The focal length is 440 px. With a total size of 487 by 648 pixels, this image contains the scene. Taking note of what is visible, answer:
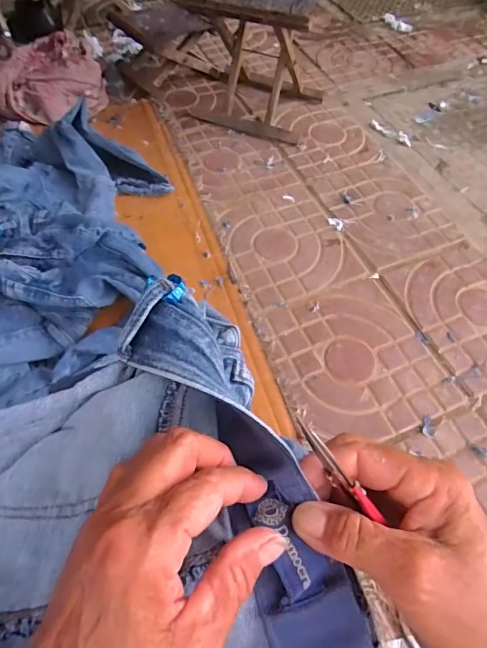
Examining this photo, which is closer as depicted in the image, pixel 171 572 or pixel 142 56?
pixel 171 572

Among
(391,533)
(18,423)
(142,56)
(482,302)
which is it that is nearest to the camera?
(391,533)

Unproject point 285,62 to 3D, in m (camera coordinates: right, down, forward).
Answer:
(0.117, -0.724, 1.188)

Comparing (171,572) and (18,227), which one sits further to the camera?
(18,227)

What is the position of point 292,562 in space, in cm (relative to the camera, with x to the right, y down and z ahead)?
(2.3, 11.1, 20.7)

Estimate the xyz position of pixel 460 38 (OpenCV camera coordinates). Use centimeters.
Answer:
(86.0, -113.2, 169.5)

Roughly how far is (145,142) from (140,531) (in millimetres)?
1303

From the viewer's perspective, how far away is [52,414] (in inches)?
10.30

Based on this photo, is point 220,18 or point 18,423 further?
point 220,18

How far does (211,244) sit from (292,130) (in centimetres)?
51.3

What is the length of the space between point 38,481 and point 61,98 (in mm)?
1423

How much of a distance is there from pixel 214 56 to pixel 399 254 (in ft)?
3.874

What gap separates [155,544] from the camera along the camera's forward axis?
0.158 m

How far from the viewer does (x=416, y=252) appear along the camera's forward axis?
39.37 inches

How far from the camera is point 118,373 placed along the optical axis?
272mm

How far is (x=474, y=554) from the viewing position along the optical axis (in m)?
0.185

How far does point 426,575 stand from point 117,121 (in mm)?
1472

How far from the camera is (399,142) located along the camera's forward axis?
4.138 feet

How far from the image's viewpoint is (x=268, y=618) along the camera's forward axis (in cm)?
21.1

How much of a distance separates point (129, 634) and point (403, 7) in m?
2.426

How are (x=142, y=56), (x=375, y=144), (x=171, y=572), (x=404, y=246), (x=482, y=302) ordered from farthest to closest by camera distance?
1. (x=142, y=56)
2. (x=375, y=144)
3. (x=404, y=246)
4. (x=482, y=302)
5. (x=171, y=572)

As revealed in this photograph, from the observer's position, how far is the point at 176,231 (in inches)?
41.13

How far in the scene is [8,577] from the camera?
23.3cm
